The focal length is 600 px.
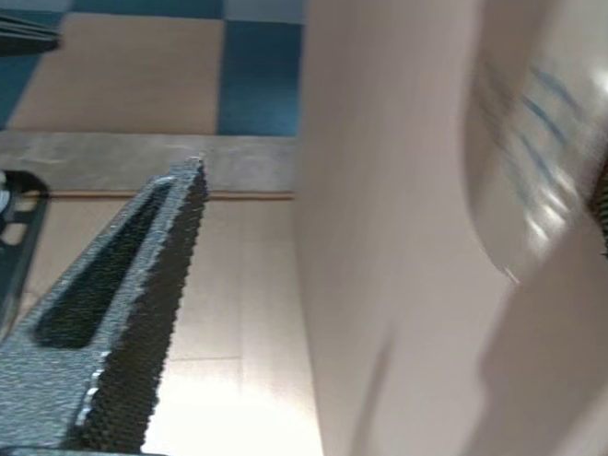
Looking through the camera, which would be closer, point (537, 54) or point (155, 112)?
point (537, 54)

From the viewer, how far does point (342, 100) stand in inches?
29.03

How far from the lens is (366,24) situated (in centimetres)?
59.2

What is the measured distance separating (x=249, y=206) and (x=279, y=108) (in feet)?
1.284

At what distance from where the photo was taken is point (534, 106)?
0.142m

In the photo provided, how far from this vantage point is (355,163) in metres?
0.670

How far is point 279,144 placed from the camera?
155.2cm

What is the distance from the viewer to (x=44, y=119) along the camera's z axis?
1609mm

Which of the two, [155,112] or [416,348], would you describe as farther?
[155,112]

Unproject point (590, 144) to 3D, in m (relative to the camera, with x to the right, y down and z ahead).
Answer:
(0.062, -0.018, 0.124)

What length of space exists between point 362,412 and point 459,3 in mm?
486

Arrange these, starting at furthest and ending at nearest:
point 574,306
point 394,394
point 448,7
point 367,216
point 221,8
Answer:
point 221,8, point 367,216, point 394,394, point 448,7, point 574,306

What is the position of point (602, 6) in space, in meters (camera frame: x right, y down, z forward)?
(0.059, -0.044, 0.113)

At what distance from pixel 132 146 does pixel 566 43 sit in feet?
4.907

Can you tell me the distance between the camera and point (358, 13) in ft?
2.071

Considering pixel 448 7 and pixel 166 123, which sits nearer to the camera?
pixel 448 7

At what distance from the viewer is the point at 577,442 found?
0.780 feet

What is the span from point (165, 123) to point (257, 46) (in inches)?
19.16

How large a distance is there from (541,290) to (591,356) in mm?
43

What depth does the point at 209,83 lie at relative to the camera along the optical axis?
5.758ft

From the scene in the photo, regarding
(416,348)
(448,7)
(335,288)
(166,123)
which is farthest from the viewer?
(166,123)

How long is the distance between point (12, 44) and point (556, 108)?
48.4cm

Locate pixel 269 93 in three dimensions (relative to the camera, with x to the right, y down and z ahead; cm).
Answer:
(-9.8, -39.0, 172.6)
